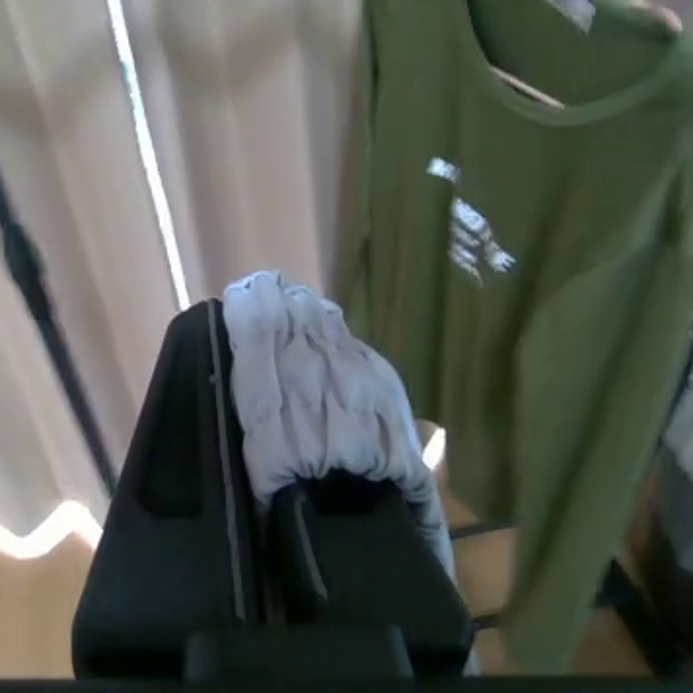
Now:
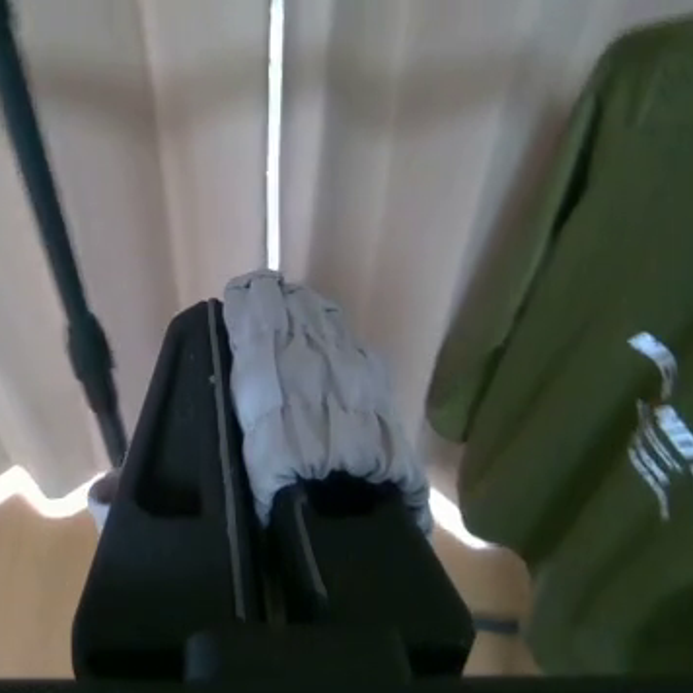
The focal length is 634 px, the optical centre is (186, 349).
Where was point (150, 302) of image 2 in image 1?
[74, 291]
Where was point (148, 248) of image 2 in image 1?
[61, 237]
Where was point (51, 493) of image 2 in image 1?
[22, 532]
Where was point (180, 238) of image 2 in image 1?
[85, 220]
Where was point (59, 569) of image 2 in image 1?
[44, 609]
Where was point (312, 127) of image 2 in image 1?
[166, 97]
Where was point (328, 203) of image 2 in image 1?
[195, 161]
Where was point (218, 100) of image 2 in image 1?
[90, 89]
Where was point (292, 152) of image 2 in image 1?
[157, 122]
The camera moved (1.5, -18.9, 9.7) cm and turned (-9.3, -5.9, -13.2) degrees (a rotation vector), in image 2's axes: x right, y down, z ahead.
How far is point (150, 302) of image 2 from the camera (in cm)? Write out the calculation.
In image 1: (74, 291)
Lens distortion: small
Without the rotation = (74, 291) rotated by (9.3, 5.9, 13.2) degrees = (166, 170)
Parallax in y = 170 - 302 = -132 px
Pixels from centre = 170 - 349 = -179 px
Depth = (focal length · move down - pixels from centre · move ahead) / parallax = (634 · (-18.9) - (-179) · 9.7) / (-132) = (-11982.6 - (-1736.3)) / (-132) = -10246.3 / (-132) = 77.6 cm
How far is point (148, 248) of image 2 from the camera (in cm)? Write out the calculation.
In image 1: (61, 237)
Lens distortion: small
Without the rotation = (61, 237) rotated by (9.3, 5.9, 13.2) degrees = (165, 110)
Parallax in y = 110 - 248 = -138 px
Pixels from centre = 110 - 349 = -239 px
Depth = (focal length · move down - pixels from centre · move ahead) / parallax = (634 · (-18.9) - (-239) · 9.7) / (-138) = (-11982.6 - (-2318.3)) / (-138) = -9664.3 / (-138) = 70.0 cm
